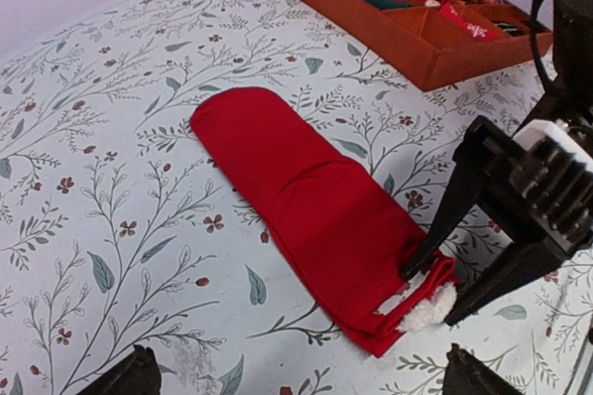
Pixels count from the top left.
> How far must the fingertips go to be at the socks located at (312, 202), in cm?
approx. 14.3 cm
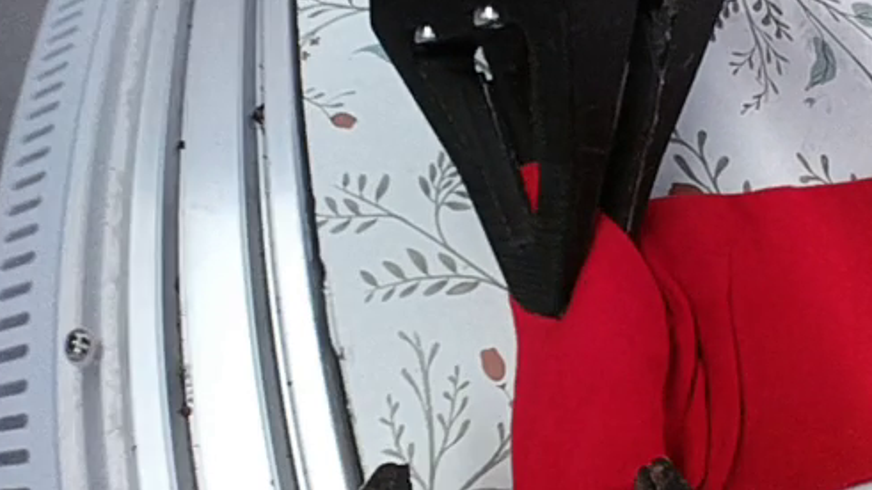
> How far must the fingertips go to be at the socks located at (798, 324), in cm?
approx. 8.3 cm
